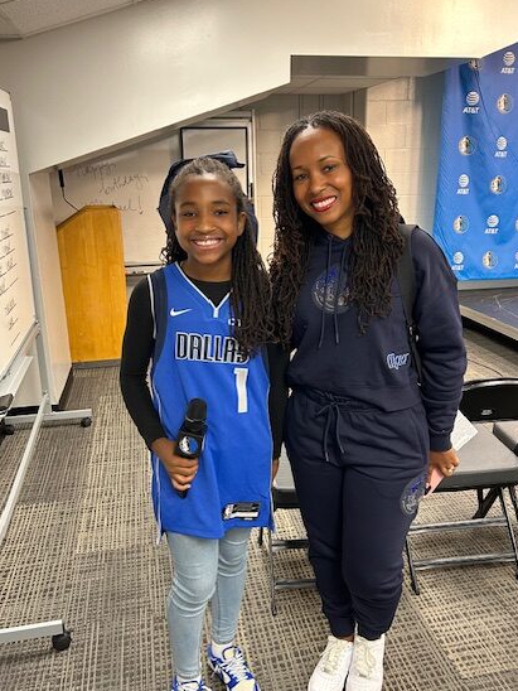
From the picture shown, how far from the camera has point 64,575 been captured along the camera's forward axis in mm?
2161

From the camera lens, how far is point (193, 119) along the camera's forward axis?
3468mm

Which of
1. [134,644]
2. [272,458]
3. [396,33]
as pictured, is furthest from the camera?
[396,33]

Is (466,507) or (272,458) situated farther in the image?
(466,507)

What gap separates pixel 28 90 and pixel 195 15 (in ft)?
3.33

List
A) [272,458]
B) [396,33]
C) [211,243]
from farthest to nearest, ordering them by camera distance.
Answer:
[396,33]
[272,458]
[211,243]

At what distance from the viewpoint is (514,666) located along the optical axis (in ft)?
5.65

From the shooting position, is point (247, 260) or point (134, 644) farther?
point (134, 644)

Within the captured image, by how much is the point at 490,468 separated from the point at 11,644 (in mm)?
1721

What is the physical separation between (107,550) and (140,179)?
3.39 meters

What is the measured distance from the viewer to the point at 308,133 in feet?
4.06

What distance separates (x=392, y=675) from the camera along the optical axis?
169 cm

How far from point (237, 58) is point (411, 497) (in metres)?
2.83

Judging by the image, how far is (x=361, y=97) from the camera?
16.8 feet

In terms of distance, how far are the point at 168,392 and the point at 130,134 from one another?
2.48 metres

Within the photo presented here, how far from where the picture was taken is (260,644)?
1.82 metres

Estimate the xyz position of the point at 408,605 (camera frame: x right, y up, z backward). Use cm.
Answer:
(53, -92, -198)

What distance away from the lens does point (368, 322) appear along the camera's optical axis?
4.16ft

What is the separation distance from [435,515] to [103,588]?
145cm

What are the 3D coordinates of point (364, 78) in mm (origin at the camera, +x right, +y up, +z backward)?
(837, 2106, -4527)

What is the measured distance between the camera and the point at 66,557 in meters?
2.26

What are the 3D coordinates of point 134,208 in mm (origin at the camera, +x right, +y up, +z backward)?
(-1065, 1166, -4869)
